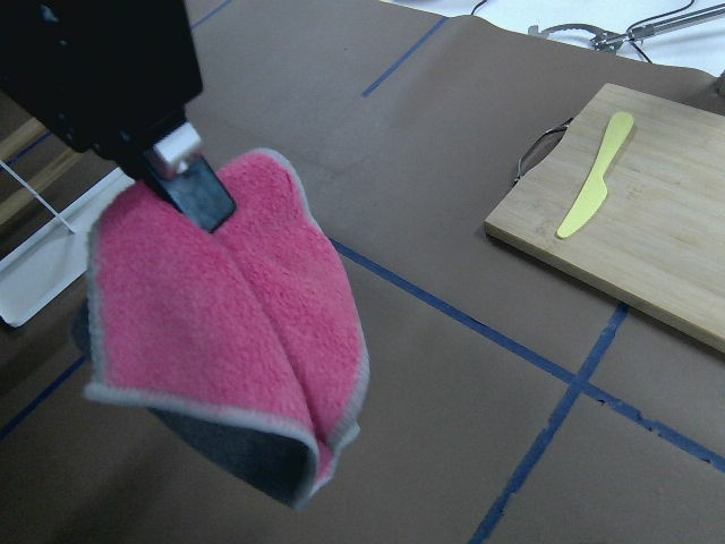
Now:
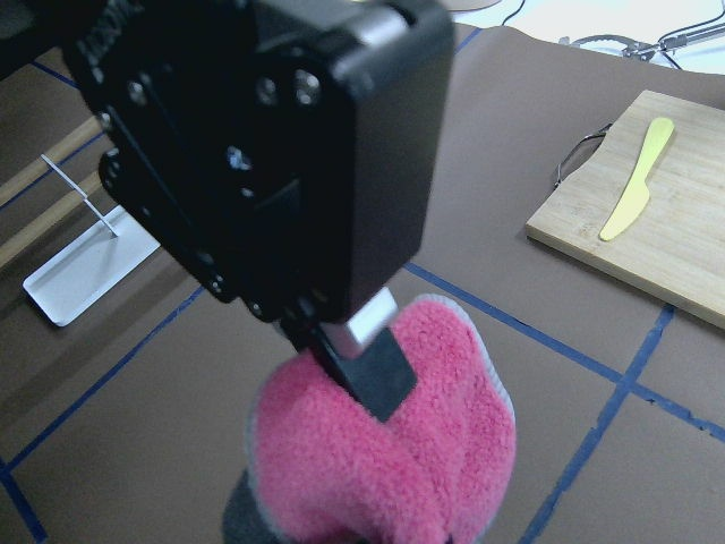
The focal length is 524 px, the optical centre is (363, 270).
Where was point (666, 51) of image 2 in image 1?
[634, 41]
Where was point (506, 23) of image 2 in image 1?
[475, 12]
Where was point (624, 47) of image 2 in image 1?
[593, 36]
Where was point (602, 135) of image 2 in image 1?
[563, 129]
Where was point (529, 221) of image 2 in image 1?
[487, 218]
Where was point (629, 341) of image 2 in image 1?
[582, 341]
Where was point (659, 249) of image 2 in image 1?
[615, 248]
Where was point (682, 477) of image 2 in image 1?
[629, 478]
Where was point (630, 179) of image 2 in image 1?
[588, 175]
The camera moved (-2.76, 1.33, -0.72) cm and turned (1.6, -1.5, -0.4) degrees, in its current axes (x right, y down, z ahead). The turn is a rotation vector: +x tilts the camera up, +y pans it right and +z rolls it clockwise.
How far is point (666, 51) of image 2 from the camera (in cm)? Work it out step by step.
In image 1: (634, 41)
Lens distortion: small
With the camera's turn undone = (634, 41) rotated by (-1.6, 1.5, 0.4) degrees = (650, 57)
Parallax in x = 650 - 666 = -16 px
Pixels from centre = 650 - 363 = 287 px
Depth = (focal length * move right - pixels from centre * move ahead) / parallax = (524 * (-2.76) - 287 * (-0.72)) / (-16) = (-1446.24 - (-206.64)) / (-16) = -1239.6 / (-16) = 77.5 cm
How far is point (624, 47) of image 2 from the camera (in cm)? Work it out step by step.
In image 1: (593, 36)
Lens distortion: small
With the camera's turn undone = (593, 36) rotated by (-1.6, 1.5, 0.4) degrees = (608, 52)
Parallax in x = 608 - 624 = -16 px
Pixels from centre = 608 - 363 = 245 px
Depth = (focal length * move right - pixels from centre * move ahead) / parallax = (524 * (-2.76) - 245 * (-0.72)) / (-16) = (-1446.24 - (-176.4)) / (-16) = -1269.84 / (-16) = 79.4 cm
